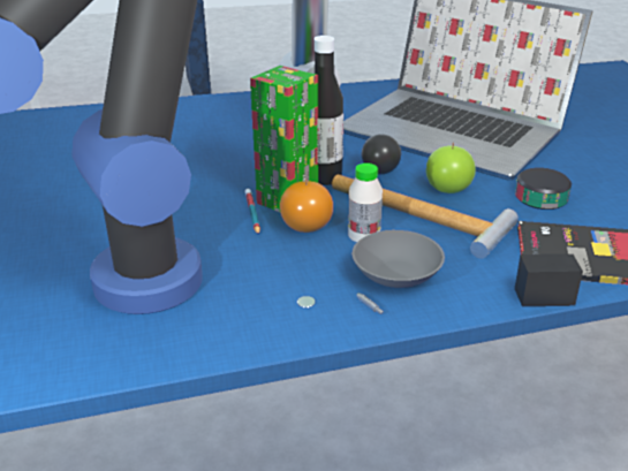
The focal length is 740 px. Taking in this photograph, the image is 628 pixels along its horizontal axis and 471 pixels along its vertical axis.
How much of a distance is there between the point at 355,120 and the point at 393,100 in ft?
0.425

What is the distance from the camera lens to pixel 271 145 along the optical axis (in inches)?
42.66

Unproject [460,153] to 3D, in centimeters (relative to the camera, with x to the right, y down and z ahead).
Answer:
(22.8, -12.8, 114.7)

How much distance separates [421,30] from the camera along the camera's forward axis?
1495mm

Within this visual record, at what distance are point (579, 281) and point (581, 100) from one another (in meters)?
0.745

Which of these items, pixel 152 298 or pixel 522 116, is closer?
pixel 152 298

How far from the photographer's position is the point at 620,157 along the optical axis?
4.256 ft

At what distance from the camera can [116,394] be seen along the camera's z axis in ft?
2.659

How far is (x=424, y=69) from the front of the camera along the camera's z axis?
4.942 feet

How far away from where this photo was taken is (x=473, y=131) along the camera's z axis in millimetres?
1360

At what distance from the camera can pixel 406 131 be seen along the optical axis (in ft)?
4.468

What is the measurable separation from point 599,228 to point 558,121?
370mm

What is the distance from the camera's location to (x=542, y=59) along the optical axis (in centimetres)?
137.0

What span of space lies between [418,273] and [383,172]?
0.281 metres

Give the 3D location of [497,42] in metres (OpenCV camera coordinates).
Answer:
(0.352, -0.373, 1.412)

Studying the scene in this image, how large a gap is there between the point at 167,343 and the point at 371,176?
352 millimetres

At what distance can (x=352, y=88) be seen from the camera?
1.586 meters

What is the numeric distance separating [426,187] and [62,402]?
2.151 feet

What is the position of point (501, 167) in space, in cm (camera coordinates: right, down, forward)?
(31.7, -11.5, 123.6)

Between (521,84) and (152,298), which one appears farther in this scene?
(521,84)
